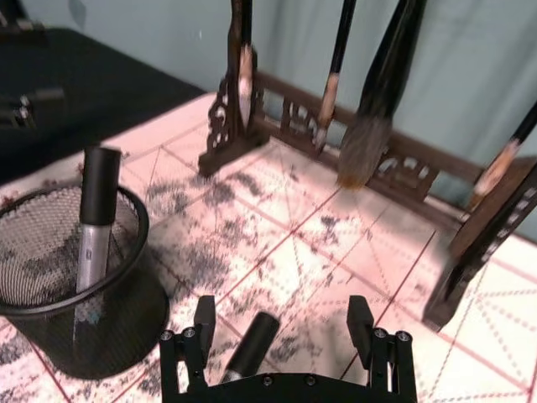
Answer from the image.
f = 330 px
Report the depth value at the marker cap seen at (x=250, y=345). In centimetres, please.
21.5 centimetres.

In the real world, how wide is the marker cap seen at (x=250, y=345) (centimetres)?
1.8 centimetres.

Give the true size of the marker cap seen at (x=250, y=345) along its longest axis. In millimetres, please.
43 millimetres.

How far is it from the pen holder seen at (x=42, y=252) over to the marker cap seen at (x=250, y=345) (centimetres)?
17.5 centimetres.

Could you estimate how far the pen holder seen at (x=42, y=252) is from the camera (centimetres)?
25.2 centimetres.

